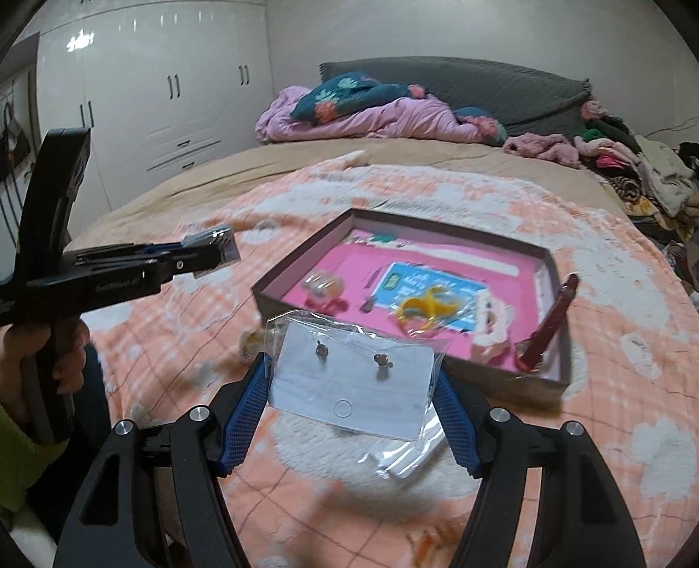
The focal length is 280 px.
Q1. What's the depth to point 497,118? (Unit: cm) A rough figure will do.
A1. 146 cm.

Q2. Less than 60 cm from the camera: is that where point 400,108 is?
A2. Nope.

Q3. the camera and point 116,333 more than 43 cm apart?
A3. Nope.

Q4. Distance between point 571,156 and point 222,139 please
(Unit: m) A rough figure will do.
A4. 2.66 m.

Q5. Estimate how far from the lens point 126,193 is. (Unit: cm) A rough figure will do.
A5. 151 cm.

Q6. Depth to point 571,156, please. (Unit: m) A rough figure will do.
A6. 0.95 m.

